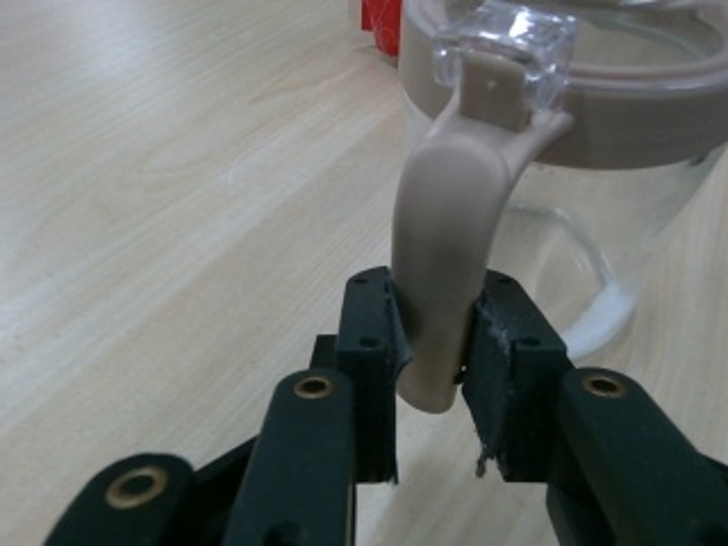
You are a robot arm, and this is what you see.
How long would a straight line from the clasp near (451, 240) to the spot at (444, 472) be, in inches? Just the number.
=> 3.4
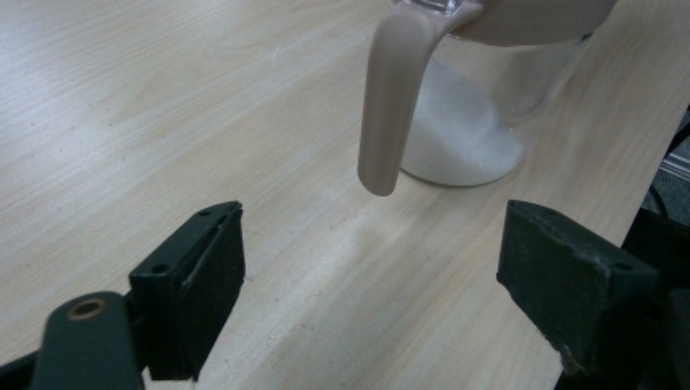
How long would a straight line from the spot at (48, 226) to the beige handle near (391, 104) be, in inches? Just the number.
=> 6.4
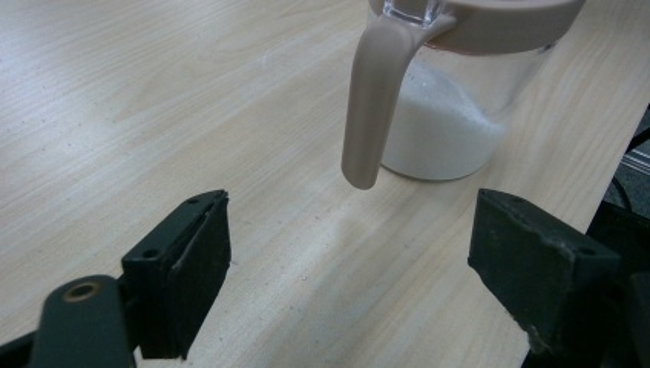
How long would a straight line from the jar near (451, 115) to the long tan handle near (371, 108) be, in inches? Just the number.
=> 1.9
